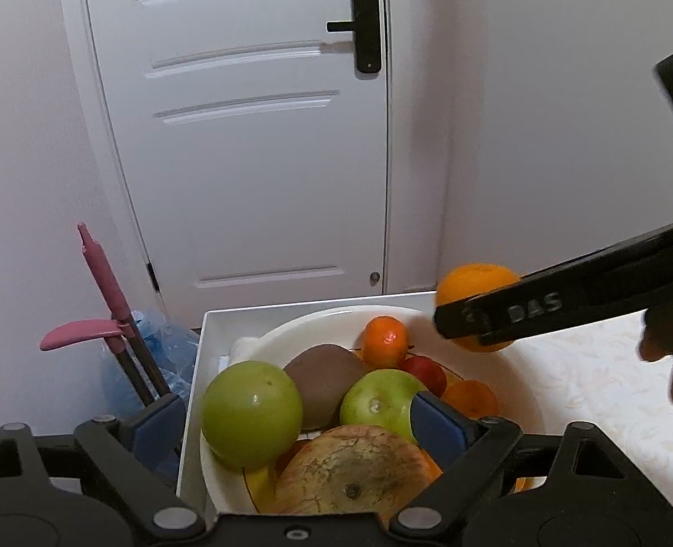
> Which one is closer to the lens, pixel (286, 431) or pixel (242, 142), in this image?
pixel (286, 431)
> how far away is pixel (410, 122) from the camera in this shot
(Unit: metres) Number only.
1.091
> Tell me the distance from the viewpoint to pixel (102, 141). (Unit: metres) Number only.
0.972
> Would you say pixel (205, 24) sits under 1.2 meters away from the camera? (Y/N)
Y.
